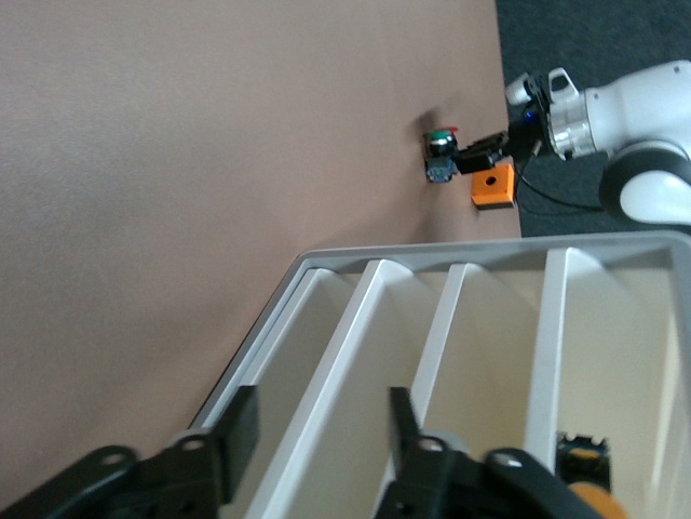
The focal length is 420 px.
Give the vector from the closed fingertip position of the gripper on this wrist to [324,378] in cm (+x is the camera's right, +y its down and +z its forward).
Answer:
(-0.5, 1.2, 10.6)

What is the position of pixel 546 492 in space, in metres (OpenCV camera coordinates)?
(0.045, 0.052, 0.094)

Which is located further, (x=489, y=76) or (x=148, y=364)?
(x=489, y=76)

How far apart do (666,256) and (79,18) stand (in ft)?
1.209

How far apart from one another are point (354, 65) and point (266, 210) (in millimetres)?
243

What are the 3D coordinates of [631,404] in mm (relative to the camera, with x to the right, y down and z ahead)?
(224, 111, 328)

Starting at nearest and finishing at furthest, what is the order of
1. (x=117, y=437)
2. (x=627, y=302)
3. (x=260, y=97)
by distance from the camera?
(x=117, y=437), (x=627, y=302), (x=260, y=97)

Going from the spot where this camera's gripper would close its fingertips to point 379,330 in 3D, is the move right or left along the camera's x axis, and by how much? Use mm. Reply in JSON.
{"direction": "right", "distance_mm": 35}

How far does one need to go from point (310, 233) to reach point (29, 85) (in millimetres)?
243

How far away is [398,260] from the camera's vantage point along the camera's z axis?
33.9cm

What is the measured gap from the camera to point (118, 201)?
25.0cm

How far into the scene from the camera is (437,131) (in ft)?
2.161

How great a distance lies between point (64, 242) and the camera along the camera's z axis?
22.4 cm

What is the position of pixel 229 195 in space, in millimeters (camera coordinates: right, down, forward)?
(-93, -53, 324)

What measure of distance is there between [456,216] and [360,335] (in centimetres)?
55.1

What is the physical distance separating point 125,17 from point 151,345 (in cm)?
20.4

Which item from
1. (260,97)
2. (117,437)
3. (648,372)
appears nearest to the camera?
(117,437)

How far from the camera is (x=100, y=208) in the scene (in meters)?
0.241

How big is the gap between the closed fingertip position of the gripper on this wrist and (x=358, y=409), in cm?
14.9

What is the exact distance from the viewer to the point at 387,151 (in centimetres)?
55.9

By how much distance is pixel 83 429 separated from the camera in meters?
0.229

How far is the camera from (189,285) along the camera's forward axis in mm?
291

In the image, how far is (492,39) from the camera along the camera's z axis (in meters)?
1.123

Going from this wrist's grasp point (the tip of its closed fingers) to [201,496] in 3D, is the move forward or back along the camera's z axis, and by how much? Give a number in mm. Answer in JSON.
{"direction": "back", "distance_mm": 77}

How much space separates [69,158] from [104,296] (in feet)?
0.259

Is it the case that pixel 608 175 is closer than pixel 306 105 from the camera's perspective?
No

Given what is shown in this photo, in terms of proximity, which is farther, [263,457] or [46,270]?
[263,457]
